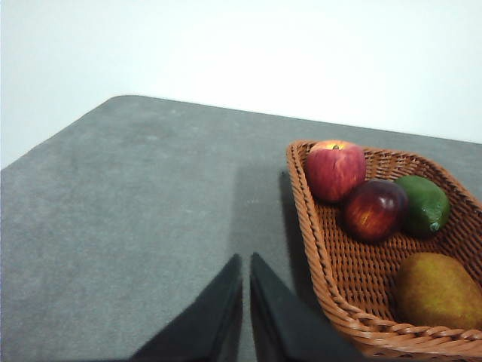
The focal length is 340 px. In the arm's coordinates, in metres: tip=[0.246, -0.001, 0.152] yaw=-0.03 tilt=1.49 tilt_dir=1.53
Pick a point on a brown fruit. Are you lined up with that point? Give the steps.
Brown fruit: pixel (437, 290)
Going straight down, the gripper lands: below the image
Error right in the image ~ 0.149 m
Error up in the image ~ 0.095 m
Image right, in the arm's axes = (cos(yaw), sin(yaw)) = (cos(-0.03), sin(-0.03)) = (1.000, -0.030)
Image up, in the arm's axes = (-sin(yaw), cos(yaw)) = (0.030, 1.000)
Move = error right * image right + error up * image up = 0.149 * (1.000, -0.030) + 0.095 * (0.030, 1.000) = (0.152, 0.091) m
Target = tip + move = (0.246, -0.001) + (0.152, 0.091) = (0.398, 0.090) m
Distance to move = sqrt(0.152**2 + 0.091**2) = 0.177 m
Lined up (within 0.02 m)? 0.177 >= 0.02, so no
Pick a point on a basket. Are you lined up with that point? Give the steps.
Basket: pixel (316, 249)
Going straight down, the gripper lands: below the image
Error right in the image ~ 0.061 m
Error up in the image ~ 0.114 m
Image right, in the arm's axes = (cos(yaw), sin(yaw)) = (cos(-0.03), sin(-0.03)) = (1.000, -0.030)
Image up, in the arm's axes = (-sin(yaw), cos(yaw)) = (0.030, 1.000)
Move = error right * image right + error up * image up = 0.061 * (1.000, -0.030) + 0.114 * (0.030, 1.000) = (0.064, 0.112) m
Target = tip + move = (0.246, -0.001) + (0.064, 0.112) = (0.310, 0.111) m
Distance to move = sqrt(0.064**2 + 0.112**2) = 0.129 m
Lined up (within 0.02 m)? 0.129 >= 0.02, so no
